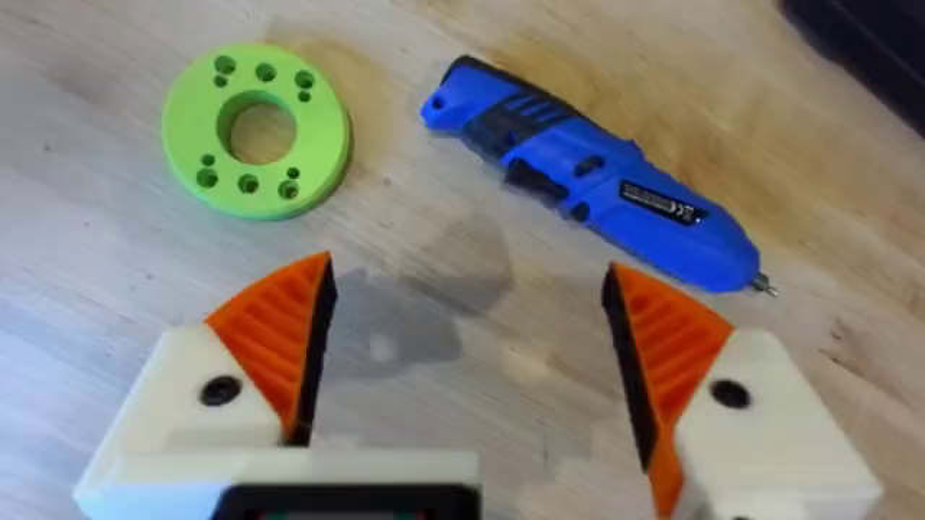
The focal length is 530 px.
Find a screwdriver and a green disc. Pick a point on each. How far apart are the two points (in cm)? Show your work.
Screwdriver: pixel (567, 161), depth: about 27.0 cm
Green disc: pixel (249, 74), depth: about 26.5 cm
Gap across the image: about 16.6 cm
Depth gap = 27.0 - 26.5 = 0.5 cm
Distance = sqrt(gap across the image^2 + depth gap^2) = sqrt(16.6^2 + 0.5^2) = 16.6 cm
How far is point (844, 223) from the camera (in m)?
0.35
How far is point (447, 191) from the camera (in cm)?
30.1
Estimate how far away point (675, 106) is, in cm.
33.2
